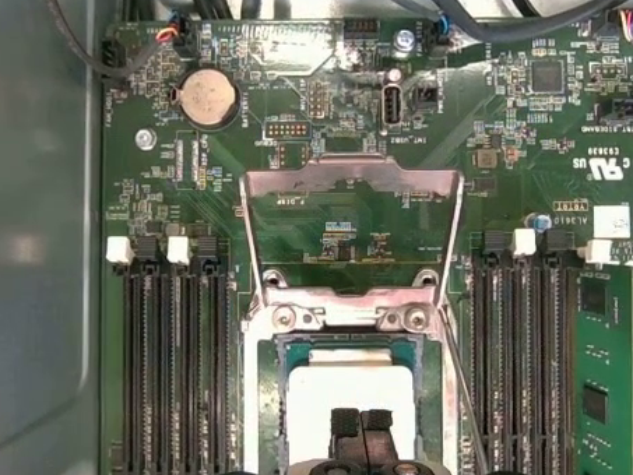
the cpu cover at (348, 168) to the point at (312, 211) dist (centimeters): 2.0
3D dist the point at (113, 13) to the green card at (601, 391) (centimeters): 21.9
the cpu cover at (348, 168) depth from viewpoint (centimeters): 19.8
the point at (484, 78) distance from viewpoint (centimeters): 19.7
